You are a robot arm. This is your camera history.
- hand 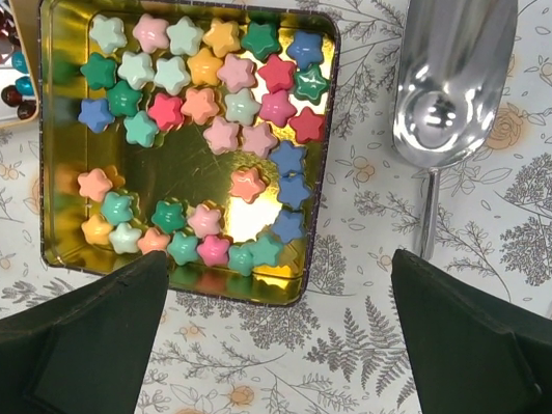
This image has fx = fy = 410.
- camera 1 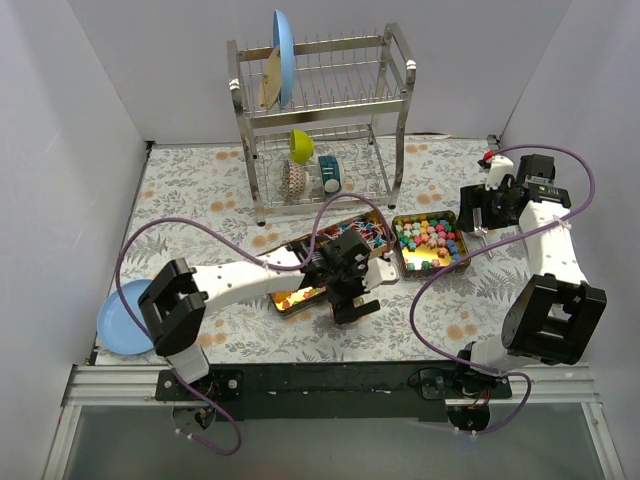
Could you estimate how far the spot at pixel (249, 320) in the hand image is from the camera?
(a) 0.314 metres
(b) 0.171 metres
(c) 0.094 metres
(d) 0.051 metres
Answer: a
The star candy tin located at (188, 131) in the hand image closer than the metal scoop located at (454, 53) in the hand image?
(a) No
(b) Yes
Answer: a
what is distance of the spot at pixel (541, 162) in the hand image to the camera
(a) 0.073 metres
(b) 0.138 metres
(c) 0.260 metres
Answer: c
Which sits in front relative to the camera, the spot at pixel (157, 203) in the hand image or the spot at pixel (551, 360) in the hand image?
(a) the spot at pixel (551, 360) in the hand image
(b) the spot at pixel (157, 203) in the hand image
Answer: a
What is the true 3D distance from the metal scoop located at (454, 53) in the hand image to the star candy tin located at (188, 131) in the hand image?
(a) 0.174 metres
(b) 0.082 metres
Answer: a
